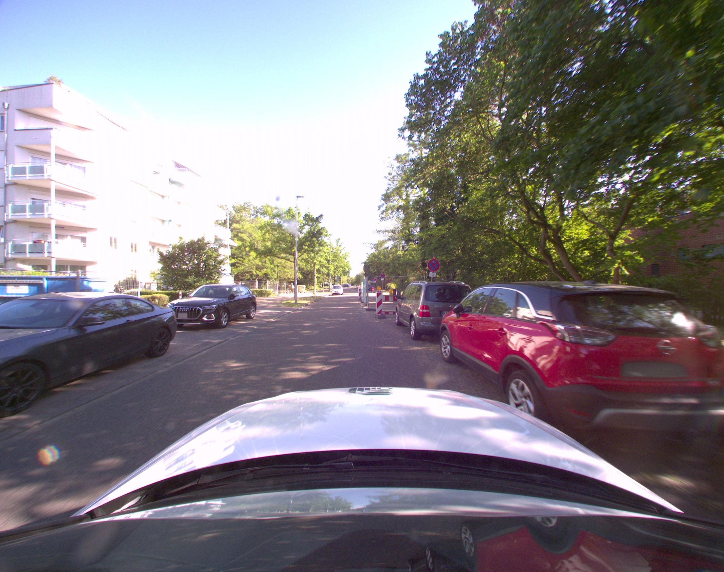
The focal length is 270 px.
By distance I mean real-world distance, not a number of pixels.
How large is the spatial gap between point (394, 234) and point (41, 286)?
23099mm

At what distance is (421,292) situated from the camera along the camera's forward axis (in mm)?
7488

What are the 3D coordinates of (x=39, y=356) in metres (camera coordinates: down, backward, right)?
(0.95, -3.59, -4.33)

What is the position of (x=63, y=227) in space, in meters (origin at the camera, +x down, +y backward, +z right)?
(-4.49, -21.61, -24.20)

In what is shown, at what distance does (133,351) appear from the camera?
5.31 meters

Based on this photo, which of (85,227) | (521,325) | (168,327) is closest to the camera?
(521,325)

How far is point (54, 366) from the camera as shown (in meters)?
3.87

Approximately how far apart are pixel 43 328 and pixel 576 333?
6859 mm

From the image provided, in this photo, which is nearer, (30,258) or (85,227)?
(30,258)

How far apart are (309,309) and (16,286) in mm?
12589

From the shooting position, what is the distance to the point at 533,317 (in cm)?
281

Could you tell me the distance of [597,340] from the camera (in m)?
2.42

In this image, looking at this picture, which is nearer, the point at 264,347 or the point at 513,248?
the point at 264,347

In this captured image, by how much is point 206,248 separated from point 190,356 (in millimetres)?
16455

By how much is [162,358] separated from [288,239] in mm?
18514

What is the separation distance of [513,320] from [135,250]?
34936mm

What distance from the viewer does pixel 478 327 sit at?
12.7 feet

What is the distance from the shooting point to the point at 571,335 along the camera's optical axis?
2.49m

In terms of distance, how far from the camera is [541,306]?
2806 millimetres

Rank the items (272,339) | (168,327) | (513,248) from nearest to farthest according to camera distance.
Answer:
(168,327) < (272,339) < (513,248)

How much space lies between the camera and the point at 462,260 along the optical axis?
12.0m

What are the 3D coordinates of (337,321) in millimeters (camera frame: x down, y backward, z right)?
(1552, -11619, -1293)

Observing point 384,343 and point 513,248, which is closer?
point 384,343
